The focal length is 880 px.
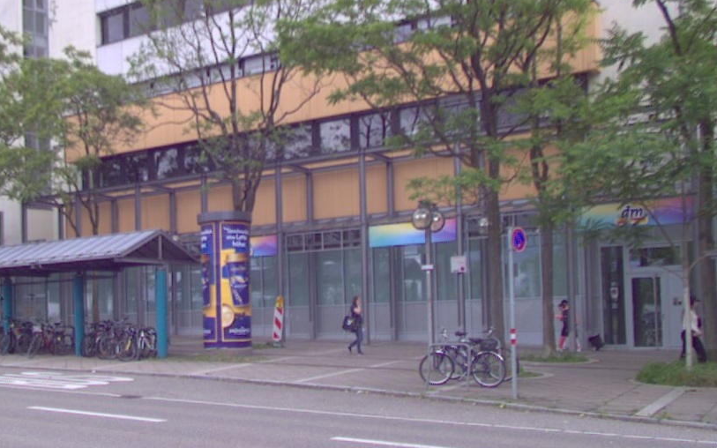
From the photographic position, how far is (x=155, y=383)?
20.2 meters

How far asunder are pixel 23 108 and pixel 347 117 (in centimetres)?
1236

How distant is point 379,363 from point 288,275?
1106 centimetres

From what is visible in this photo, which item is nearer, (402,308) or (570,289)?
(570,289)

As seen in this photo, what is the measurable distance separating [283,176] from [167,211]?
607cm

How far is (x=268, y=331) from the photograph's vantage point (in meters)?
34.5

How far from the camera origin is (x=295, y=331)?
111 feet

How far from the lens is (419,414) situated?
1496 cm

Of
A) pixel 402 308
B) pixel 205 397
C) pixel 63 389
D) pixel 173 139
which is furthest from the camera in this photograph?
pixel 173 139

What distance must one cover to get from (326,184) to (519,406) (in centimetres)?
1943

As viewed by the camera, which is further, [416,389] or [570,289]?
[570,289]

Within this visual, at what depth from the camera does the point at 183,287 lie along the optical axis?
3670cm

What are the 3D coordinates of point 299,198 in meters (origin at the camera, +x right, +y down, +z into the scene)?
(-2.34, -0.93, 34.21)

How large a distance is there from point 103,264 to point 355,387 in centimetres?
1307

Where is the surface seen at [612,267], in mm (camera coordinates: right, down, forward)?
(8434, 1480, 31416)

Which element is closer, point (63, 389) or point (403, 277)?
point (63, 389)

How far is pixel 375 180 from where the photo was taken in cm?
3288

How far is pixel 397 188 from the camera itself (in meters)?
32.4

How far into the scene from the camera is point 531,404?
15.2 m

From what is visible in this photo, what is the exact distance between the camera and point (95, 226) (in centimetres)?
3193

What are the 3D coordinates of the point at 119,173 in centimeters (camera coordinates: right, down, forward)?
(-1076, -228, 3889)

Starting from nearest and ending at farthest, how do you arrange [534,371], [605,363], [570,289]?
[534,371]
[605,363]
[570,289]

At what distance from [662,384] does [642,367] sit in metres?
4.33
